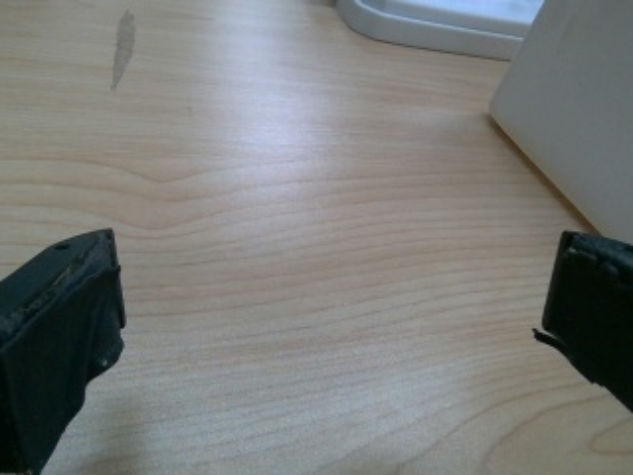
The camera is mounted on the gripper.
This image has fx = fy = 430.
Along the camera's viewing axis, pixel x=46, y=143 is 16 cm out.
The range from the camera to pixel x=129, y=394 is 11 cm.
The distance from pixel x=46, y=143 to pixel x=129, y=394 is 11 cm.
